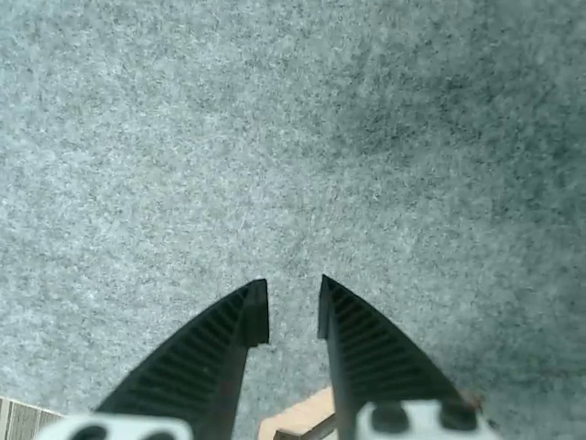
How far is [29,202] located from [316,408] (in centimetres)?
18.9

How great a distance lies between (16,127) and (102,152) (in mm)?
42

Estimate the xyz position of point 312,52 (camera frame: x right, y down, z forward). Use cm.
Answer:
(0.9, -7.4, 18.4)

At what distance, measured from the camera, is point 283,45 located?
18.3 centimetres

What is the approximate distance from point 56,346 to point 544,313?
26.4 cm

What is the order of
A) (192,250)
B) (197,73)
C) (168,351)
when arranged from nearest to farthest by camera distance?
(168,351) → (197,73) → (192,250)

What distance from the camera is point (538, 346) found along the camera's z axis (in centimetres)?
22.0

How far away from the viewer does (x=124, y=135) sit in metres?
0.197

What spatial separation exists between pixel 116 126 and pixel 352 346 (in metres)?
0.154

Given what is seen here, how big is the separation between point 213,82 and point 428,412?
6.29 inches

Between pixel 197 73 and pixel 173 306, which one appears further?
pixel 173 306

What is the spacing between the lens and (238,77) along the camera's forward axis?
7.38 inches

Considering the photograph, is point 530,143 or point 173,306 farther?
point 173,306

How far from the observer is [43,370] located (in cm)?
23.7

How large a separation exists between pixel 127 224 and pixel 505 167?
18.6 cm

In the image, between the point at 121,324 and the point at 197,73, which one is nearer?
the point at 197,73

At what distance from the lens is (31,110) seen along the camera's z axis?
0.195 meters

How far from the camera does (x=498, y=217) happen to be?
7.95 inches

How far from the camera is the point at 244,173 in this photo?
0.656 ft

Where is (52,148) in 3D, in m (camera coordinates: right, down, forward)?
(-0.115, -0.035, 0.200)

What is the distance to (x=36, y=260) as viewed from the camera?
218 millimetres

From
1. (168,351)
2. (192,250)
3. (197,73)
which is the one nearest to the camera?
(168,351)

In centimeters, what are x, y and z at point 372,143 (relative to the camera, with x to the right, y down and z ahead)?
(3.8, -3.6, 19.4)
